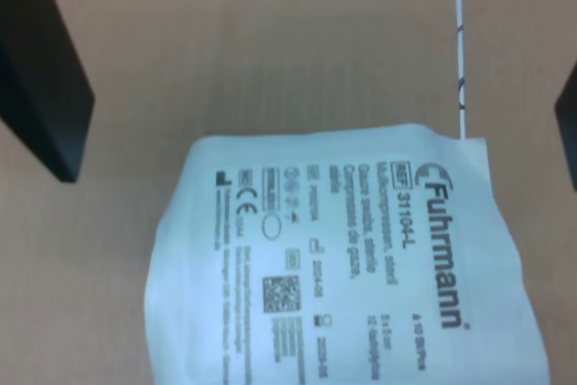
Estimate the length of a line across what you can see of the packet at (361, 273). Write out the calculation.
True size ≈ 8.8 cm
Endpoints: (145, 286), (521, 264)
Apparent size = √((521 − 145)² + (286 − 264)²) = 377 px
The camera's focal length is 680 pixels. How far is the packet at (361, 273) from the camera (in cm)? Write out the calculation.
Depth = focal length × true size / apparent size = 680 × 8.8 / 377 = 15.9 cm
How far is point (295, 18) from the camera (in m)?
0.221
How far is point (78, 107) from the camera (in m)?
0.113
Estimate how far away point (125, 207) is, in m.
0.198
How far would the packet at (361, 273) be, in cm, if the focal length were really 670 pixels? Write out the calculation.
Depth = focal length × true size / apparent size = 670 × 8.8 / 377 = 15.6 cm
